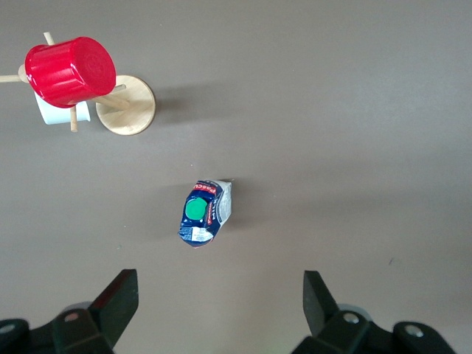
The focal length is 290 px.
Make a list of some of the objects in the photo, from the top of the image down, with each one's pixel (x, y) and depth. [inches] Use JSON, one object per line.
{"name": "red mug", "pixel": [65, 74], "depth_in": 12.2}
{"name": "blue snack package", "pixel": [208, 206], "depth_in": 18.0}

